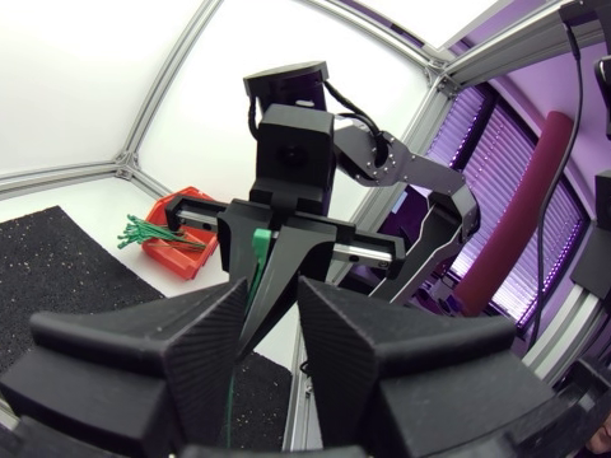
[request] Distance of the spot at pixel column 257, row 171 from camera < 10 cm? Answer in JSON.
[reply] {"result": false}
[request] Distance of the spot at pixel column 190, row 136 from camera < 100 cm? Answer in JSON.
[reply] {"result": true}
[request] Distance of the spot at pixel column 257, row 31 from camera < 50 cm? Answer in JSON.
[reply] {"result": false}
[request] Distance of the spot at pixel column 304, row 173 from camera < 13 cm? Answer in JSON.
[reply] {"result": false}
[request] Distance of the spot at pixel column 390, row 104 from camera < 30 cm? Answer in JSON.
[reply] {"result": false}
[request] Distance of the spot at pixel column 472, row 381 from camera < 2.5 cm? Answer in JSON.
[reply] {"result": false}
